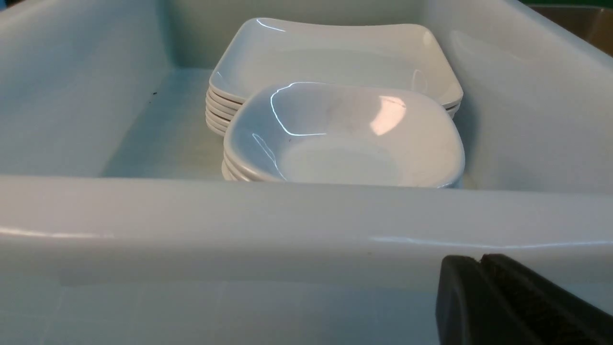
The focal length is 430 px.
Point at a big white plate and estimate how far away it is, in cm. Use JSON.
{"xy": [281, 51], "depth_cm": 49.1}
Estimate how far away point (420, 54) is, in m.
0.488
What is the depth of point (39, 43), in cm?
31.1
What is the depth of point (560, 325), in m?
0.077
